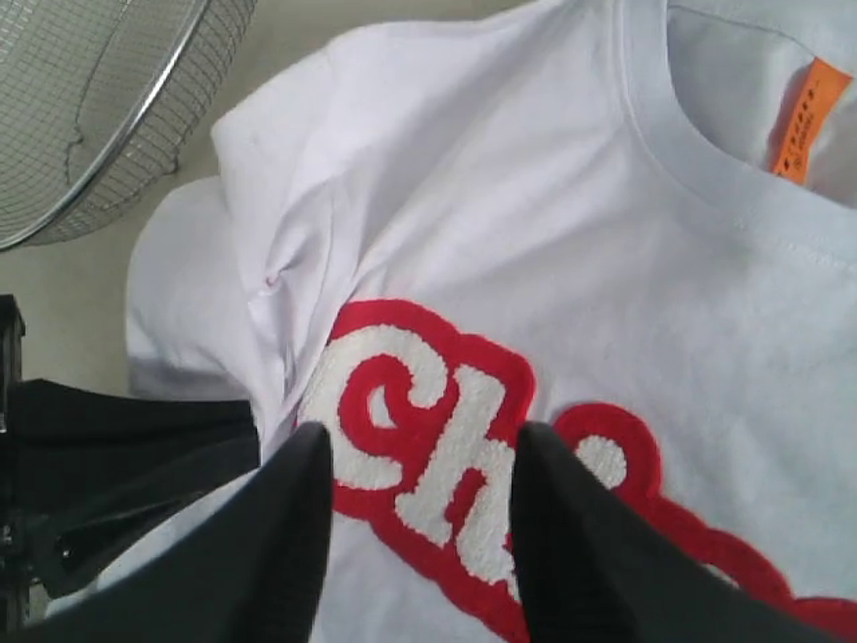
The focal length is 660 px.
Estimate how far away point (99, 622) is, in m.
0.060
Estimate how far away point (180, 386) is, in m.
0.275
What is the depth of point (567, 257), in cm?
25.1
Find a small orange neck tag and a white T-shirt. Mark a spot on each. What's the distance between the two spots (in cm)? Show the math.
Small orange neck tag: pixel (825, 83), depth ≈ 22.3 cm
White T-shirt: pixel (462, 231), depth ≈ 26.6 cm
Offset across the image ≈ 12.7 cm
Depth offset = 26.6 - 22.3 = 4.3 cm
Distance = √(offset across the image² + depth offset²) = √(12.7² + 4.3²) = 13.4 cm
